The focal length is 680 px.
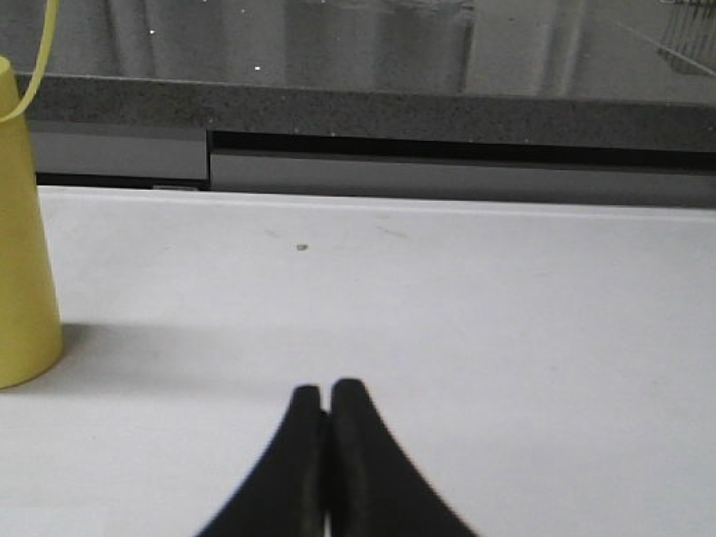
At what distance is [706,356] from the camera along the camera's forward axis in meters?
0.43

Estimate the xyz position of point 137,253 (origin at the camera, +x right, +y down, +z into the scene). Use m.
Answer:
(-0.160, -0.011, 0.491)

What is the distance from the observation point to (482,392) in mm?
387

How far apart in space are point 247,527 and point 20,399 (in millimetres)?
327

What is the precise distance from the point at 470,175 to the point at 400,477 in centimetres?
53.2

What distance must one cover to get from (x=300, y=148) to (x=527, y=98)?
19.3cm

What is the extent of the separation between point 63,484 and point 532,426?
0.761 feet

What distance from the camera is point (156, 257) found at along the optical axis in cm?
48.7

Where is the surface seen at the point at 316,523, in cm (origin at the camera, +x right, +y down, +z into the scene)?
(-0.5, 3.0, 8.1)

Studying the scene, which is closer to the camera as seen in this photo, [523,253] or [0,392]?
[0,392]

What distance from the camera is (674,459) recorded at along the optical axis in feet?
1.16

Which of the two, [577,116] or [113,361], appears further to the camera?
[577,116]

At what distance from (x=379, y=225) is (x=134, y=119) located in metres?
0.22

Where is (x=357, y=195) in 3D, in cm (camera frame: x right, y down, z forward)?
(-0.1, -6.4, 60.3)

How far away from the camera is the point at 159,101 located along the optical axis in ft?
1.77

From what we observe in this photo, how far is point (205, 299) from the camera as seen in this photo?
44.7cm

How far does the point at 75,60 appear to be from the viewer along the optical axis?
565mm

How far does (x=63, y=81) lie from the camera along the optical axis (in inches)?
20.76

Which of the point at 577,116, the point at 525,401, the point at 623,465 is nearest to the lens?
the point at 623,465

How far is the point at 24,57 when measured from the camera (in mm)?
562

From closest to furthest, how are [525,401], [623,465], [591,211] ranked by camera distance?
[623,465] < [525,401] < [591,211]

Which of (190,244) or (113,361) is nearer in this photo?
(113,361)

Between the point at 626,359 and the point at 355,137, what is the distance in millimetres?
267
